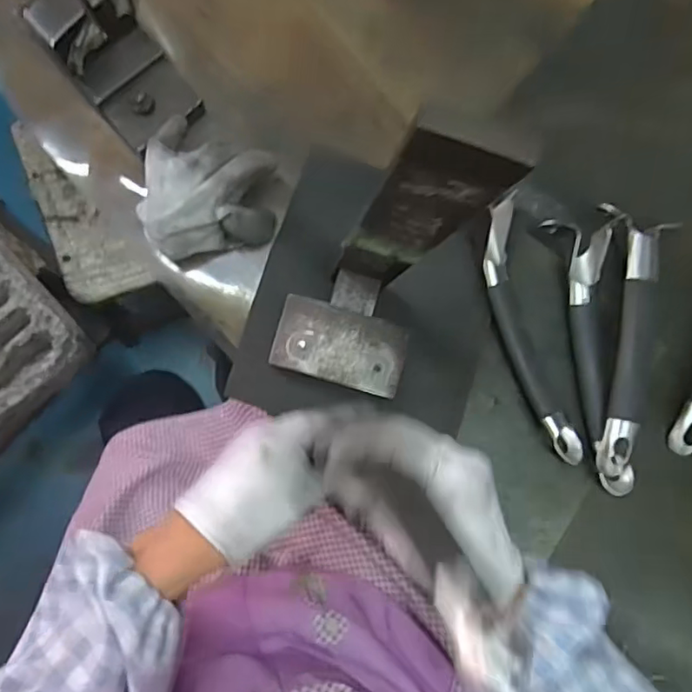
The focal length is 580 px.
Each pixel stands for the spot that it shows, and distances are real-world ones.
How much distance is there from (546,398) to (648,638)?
222 mm

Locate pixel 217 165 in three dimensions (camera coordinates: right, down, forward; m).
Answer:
(-0.086, -0.121, 0.397)

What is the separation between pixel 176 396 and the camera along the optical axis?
734 millimetres

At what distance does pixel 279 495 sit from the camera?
0.346 meters

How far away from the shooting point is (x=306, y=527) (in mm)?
497

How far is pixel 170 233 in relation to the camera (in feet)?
1.299

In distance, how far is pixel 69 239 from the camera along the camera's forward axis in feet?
2.715

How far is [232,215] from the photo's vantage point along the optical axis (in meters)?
0.402

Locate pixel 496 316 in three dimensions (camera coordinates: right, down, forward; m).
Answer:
(0.118, -0.023, 0.455)

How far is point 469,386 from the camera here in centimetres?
45.9

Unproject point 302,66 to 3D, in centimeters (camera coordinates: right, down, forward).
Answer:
(-3.6, -22.9, 48.3)

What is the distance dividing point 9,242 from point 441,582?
0.708 m

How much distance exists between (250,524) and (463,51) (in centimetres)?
41.6

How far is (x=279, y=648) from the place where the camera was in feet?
1.347

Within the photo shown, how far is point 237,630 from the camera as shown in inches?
16.09

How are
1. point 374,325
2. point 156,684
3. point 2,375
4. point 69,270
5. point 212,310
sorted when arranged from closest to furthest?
point 156,684 → point 374,325 → point 212,310 → point 2,375 → point 69,270

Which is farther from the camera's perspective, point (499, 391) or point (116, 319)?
point (116, 319)

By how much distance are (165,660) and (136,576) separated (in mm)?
47

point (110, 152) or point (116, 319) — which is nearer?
point (110, 152)

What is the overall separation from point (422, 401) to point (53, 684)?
28.2 cm

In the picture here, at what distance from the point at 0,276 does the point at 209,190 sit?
1.230ft

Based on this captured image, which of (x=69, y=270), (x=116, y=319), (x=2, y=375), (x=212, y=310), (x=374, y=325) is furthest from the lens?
(x=116, y=319)
